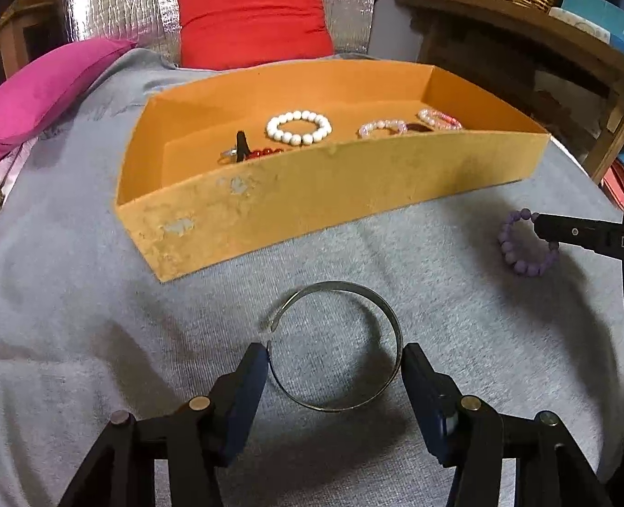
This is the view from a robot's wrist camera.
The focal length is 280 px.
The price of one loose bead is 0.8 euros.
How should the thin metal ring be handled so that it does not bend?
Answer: Gently, with light pressure
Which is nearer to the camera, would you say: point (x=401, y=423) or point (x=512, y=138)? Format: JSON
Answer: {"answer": "point (x=401, y=423)"}
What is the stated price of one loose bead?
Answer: 0.8 euros
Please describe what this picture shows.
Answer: The picture shows black gripper fingers around a thin metal ring above a grey cloth, with an open orange box holding beaded bracelets, another black gripper by a purple beaded bracelet, and bright cushions behind.
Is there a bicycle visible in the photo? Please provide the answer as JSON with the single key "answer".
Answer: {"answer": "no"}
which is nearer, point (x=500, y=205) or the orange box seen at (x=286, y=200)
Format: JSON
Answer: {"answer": "orange box seen at (x=286, y=200)"}
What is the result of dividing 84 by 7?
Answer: Dividing 84 by 7 gives 12.
